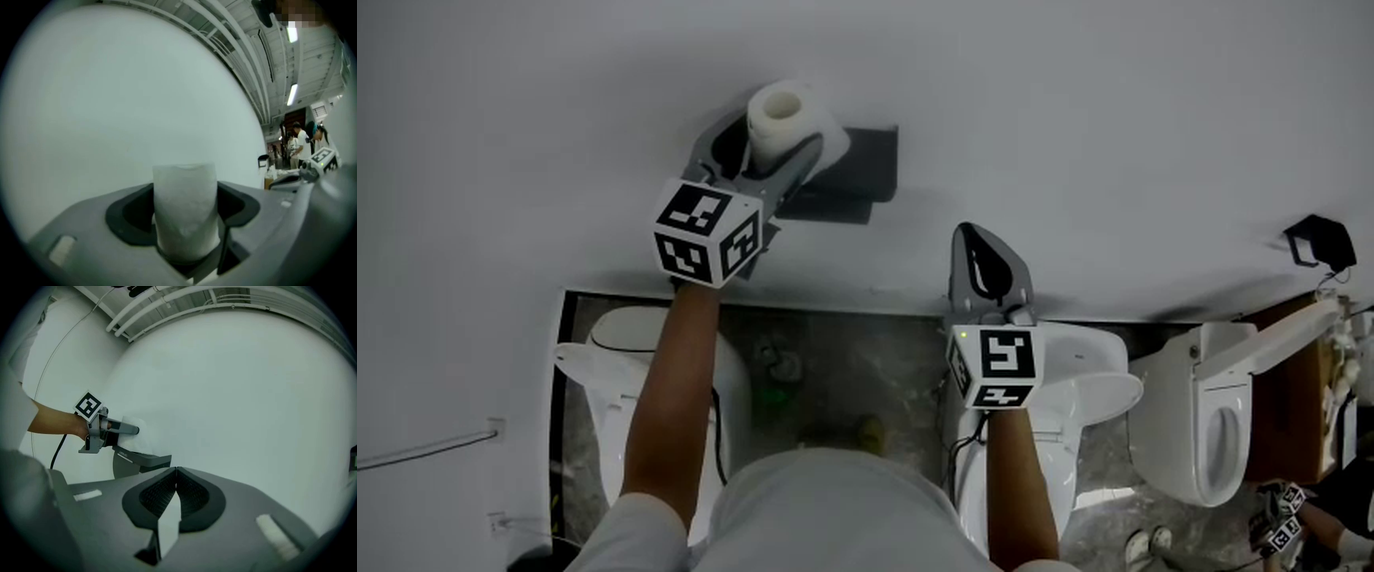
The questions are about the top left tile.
Let me know whether the roll at pixel (185, 206) is farther from the camera than 40 mm.
1) Yes
2) No

1

Let me know whether the surface at (132, 119) is farther from the camera than 70 mm.
1) Yes
2) No

1

Let me know whether the surface at (192, 96) is farther from the camera than 100 mm.
1) No
2) Yes

2

Let me know whether the surface at (112, 176) is farther from the camera than 60 mm.
1) No
2) Yes

2

Let me know whether the surface at (226, 158) is farther from the camera than 200 mm.
1) No
2) Yes

2

Let me know whether the surface at (138, 81) is farther from the camera than 400 mm.
1) No
2) Yes

1

Which of the two, the surface at (110, 142) or the surface at (184, 124), is further from the camera?
1) the surface at (110, 142)
2) the surface at (184, 124)

2

